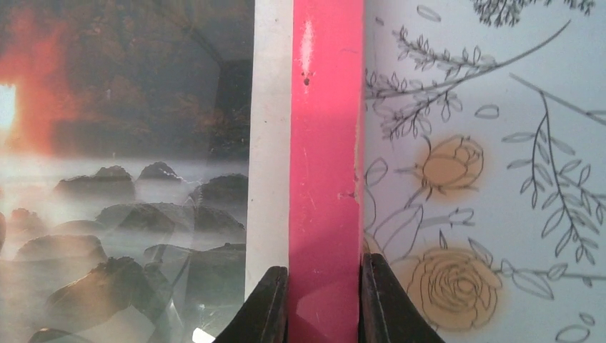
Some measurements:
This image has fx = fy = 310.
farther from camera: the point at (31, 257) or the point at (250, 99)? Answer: the point at (31, 257)
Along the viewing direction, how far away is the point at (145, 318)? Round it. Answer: approximately 12 centimetres
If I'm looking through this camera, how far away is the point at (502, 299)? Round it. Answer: approximately 9 centimetres
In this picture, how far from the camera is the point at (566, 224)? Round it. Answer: approximately 9 centimetres
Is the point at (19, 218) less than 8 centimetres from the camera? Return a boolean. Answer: false
